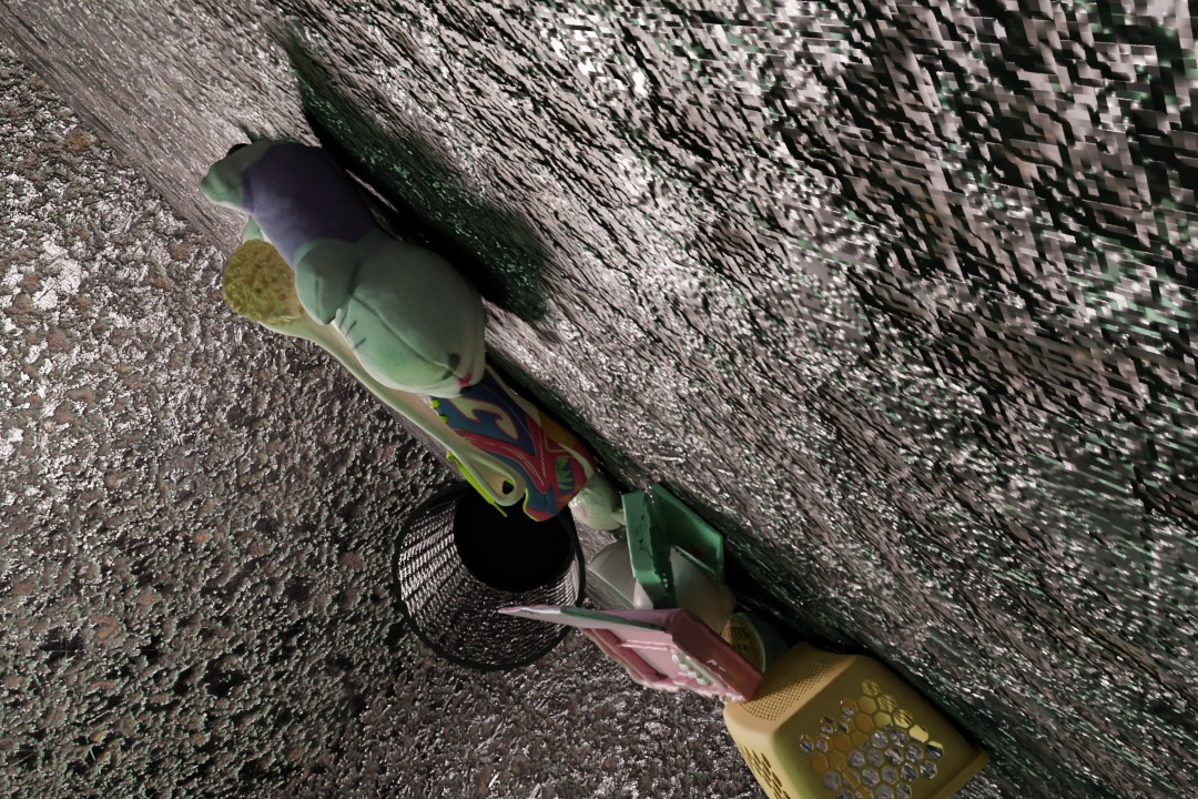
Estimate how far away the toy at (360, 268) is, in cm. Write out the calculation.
Edges: (233, 150), (475, 385)
True span ≈ 22.1 cm
Span in pixels = √((475 − 233)² + (385 − 150)²) = 337 px
Focal length ≈ 1020 px
Depth = focal length × true span ÷ span in pixels = 1020 × 22.1 ÷ 337 = 66.9 cm
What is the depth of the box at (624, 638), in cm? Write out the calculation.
Edges: (499, 612), (736, 652)
True span ≈ 21.0 cm
Span in pixels = √((736 − 499)² + (652 − 612)²) = 240 px
Depth = focal length × true span ÷ span in pixels = 1020 × 21.0 ÷ 240 = 89.2 cm
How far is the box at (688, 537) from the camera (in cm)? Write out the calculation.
Edges: (660, 484), (660, 608)
True span ≈ 10.2 cm
Span in pixels = 608 − 484 = 124 px
Depth = focal length × true span ÷ span in pixels = 1020 × 10.2 ÷ 124 = 83.9 cm
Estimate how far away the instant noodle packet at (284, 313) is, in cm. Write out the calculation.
Edges: (244, 229), (358, 379)
True span ≈ 20.8 cm
Span in pixels = √((358 − 244)² + (379 − 229)²) = 188 px
Depth = focal length × true span ÷ span in pixels = 1020 × 20.8 ÷ 188 = 112.9 cm
